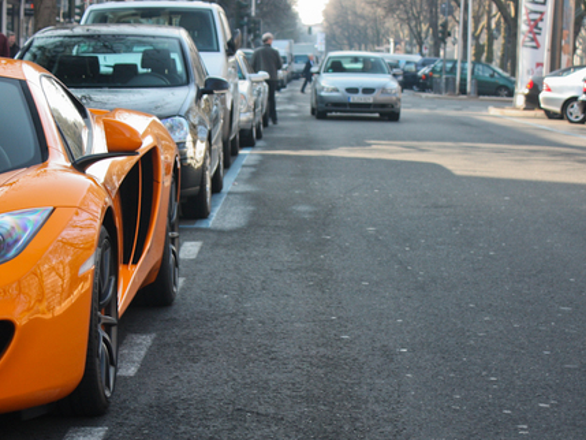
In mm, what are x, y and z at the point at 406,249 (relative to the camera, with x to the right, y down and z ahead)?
(823, 213, 7998)

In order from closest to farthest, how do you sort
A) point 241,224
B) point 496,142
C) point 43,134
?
point 43,134, point 241,224, point 496,142

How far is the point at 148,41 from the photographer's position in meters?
9.76

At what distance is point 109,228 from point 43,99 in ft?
2.30

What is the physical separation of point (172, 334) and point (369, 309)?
1.18 metres

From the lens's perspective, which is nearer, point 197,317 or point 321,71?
point 197,317

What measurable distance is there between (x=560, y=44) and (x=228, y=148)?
20250 millimetres

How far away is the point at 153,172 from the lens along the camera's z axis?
17.7 ft

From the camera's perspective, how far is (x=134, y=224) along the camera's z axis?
5029 mm

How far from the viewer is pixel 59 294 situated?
357 centimetres

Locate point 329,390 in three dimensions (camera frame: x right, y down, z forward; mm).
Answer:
(151, 695, 4502)

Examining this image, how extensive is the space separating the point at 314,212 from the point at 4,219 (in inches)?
250

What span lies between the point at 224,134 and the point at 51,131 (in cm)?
840

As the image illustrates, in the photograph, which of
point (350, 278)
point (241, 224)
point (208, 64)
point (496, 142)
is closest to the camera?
point (350, 278)

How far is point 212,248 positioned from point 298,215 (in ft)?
6.13

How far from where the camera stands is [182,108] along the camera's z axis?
8.81 metres

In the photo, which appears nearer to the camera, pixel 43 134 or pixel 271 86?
pixel 43 134

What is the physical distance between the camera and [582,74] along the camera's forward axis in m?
24.9

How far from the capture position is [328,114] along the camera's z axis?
2683 centimetres

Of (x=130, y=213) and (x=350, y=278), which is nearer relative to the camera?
(x=130, y=213)

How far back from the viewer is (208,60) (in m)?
12.9

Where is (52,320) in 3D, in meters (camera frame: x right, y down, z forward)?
(-0.77, 0.32, 3.53)

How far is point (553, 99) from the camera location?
26108 mm
